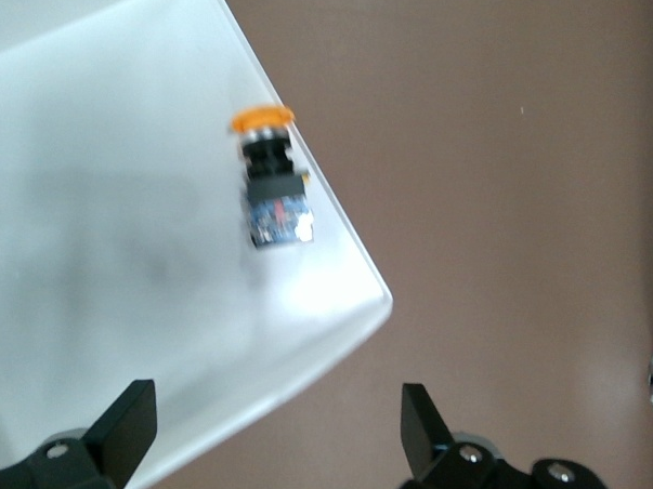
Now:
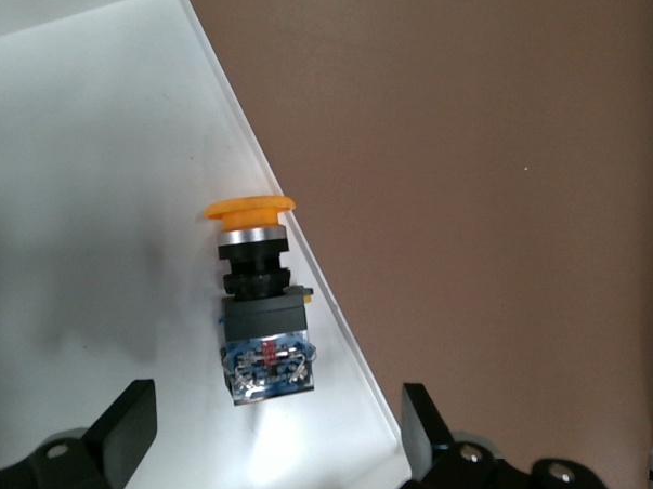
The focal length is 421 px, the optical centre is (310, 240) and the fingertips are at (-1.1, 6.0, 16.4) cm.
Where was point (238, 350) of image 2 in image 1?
[257, 214]
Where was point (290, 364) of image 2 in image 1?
[295, 220]
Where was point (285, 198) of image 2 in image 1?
[286, 109]
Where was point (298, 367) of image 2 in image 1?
[301, 223]
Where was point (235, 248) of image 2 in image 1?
[252, 145]
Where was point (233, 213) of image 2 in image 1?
[250, 120]
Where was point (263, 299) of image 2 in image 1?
[273, 174]
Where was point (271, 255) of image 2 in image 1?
[278, 149]
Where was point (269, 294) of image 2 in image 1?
[277, 175]
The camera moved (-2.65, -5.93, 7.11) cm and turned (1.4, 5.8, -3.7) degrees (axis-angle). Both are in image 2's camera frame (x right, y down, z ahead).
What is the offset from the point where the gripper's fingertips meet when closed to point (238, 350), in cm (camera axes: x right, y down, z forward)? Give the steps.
In image 1: (257, 214)
Lens distortion: small
With the camera's turn undone = (257, 214) rotated by (-1.4, -5.8, 3.7) degrees = (215, 219)
Disparity in y = 219 − 350 = -131 px
Pixels from centre = 219 − 240 = -21 px
Depth = (focal length × move down − pixels from centre × move ahead) / disparity = (421 × (-5.93) − (-21) × 7.11) / (-131) = (-2496.53 − (-149.31)) / (-131) = -2347.22 / (-131) = 17.9 cm
Right of the camera = (x − centre x) × depth / focal length = (238 − 310) × 17.9 / 421 = -3.1 cm
Down from the camera = (y − centre y) × depth / focal length = (350 − 240) × 17.9 / 421 = 4.7 cm
Offset = (right, down, depth) − fingertips = (-3.1, 4.7, 17.9) − (-1.1, 6.0, 16.4) = (-2.0, -1.3, 1.5) cm
Between the fingers? no
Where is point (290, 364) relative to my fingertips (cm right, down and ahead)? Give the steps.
In image 1: (295, 220)
Lens distortion: small
With the camera's turn undone = (295, 220) rotated by (-1.4, -5.8, 3.7) degrees = (253, 228)
Disparity in y = 228 − 364 = -136 px
Pixels from centre = 228 − 240 = -12 px
Depth = (focal length × move down − pixels from centre × move ahead) / disparity = (421 × (-5.93) − (-12) × 7.11) / (-136) = (-2496.53 − (-85.32)) / (-136) = -2411.21 / (-136) = 17.7 cm
Right of the camera = (x − centre x) × depth / focal length = (290 − 310) × 17.7 / 421 = -0.8 cm
Down from the camera = (y − centre y) × depth / focal length = (364 − 240) × 17.7 / 421 = 5.2 cm
Offset = (right, down, depth) − fingertips = (-0.8, 5.2, 17.7) − (-1.1, 6.0, 16.4) = (0.3, -0.8, 1.3) cm
Between the fingers? maybe
